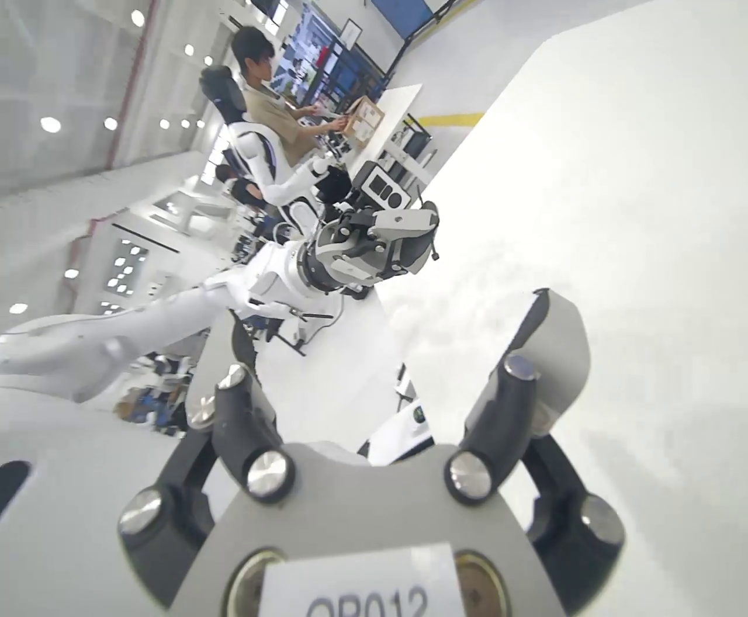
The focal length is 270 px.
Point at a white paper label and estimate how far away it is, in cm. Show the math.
Position in the image: (414, 581)
Opposite edges: (264, 580), (457, 580)
Size in pixels = 457 − 264 = 193 px
True size ≈ 3.3 cm
Depth = focal length × true size ÷ size in pixels = 270 × 3.3 ÷ 193 = 4.6 cm
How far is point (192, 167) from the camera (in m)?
4.942
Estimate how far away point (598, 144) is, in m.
0.320
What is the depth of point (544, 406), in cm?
7.6
